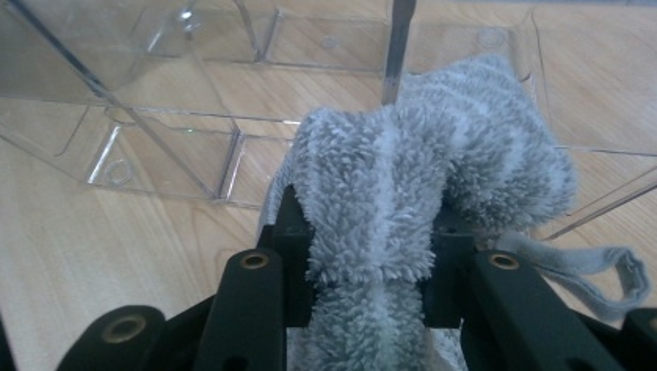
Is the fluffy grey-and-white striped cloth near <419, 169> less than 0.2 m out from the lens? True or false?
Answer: True.
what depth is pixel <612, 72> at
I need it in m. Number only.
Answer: 0.199
